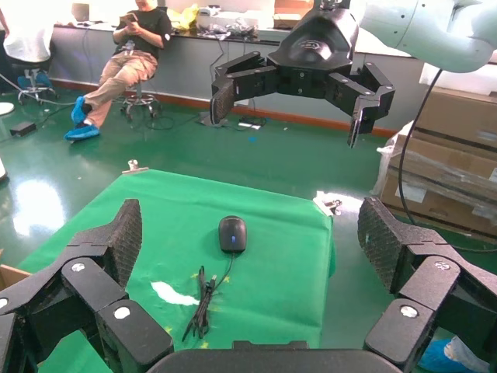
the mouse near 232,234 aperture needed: 58 millimetres.
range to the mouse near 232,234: 702 millimetres.
